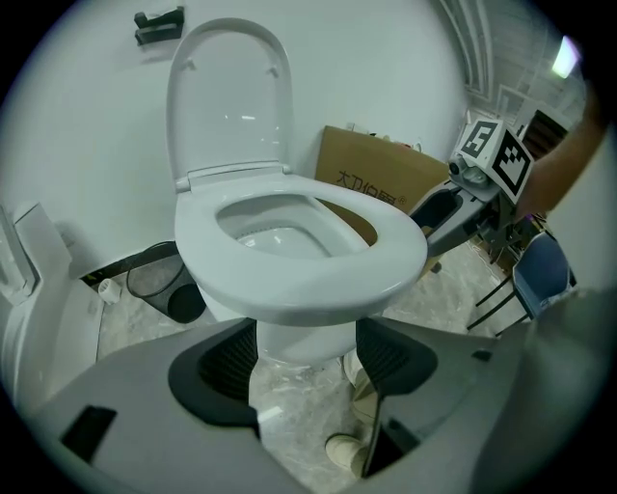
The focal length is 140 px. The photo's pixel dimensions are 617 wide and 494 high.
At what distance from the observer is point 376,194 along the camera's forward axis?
592 millimetres

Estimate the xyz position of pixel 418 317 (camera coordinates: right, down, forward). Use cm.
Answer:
(62.8, 39.6, 66.0)

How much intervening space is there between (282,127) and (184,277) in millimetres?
800

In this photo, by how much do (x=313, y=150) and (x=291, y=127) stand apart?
0.425 m

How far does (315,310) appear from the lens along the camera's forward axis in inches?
2.72

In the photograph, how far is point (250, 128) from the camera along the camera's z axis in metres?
0.372

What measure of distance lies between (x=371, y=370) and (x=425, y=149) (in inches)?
99.29

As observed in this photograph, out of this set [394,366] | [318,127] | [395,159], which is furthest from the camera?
[318,127]

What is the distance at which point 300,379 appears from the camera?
16.92 inches

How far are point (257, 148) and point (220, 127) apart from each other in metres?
0.137

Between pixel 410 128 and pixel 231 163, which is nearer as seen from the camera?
pixel 231 163

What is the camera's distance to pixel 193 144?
0.297m

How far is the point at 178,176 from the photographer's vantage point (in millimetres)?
306

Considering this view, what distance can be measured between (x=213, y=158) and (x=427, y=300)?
1.274m

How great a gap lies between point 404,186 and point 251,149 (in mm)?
571

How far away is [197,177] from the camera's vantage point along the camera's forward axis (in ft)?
1.072

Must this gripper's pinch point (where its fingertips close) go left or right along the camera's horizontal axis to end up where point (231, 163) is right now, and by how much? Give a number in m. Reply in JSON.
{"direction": "left", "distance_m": 0.250}

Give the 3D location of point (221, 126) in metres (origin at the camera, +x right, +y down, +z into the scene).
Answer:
(-0.254, -0.357, 0.319)

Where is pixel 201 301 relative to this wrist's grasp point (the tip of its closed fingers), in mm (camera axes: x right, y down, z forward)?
(-489, 189, 442)

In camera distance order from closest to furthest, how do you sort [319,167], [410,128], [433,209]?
1. [433,209]
2. [319,167]
3. [410,128]

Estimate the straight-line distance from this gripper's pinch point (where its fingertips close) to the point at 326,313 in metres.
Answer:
0.044

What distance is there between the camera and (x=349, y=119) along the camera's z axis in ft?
2.390

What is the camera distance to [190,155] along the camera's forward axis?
1.012 feet

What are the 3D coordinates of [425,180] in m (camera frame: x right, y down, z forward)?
(0.418, -0.237, 0.407)

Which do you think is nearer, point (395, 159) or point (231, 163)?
point (231, 163)

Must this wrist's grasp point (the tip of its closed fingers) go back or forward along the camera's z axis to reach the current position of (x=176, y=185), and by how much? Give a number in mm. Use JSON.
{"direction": "forward", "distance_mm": 190}
